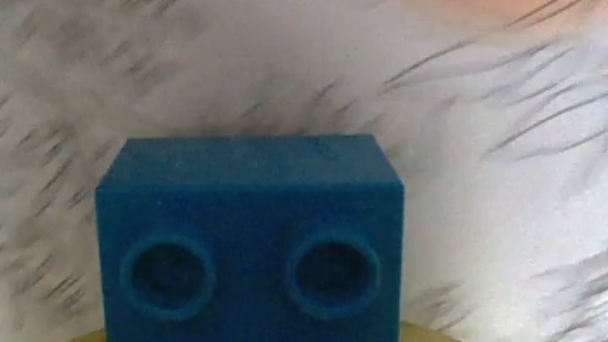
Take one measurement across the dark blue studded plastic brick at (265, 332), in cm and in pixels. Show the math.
Physical size ≈ 3.1 cm
Endpoints: (106, 332), (396, 332)
Size in pixels = 396 - 106 = 290 px
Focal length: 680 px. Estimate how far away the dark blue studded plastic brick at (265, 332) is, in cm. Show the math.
Depth = focal length × physical size / size in pixels = 680 × 3.1 / 290 = 7.3 cm
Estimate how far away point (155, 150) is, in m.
0.082
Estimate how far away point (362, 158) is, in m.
0.077
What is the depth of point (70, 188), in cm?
9.4
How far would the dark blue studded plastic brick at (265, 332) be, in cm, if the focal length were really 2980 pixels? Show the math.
Depth = focal length × physical size / size in pixels = 2980 × 3.1 / 290 = 31.9 cm
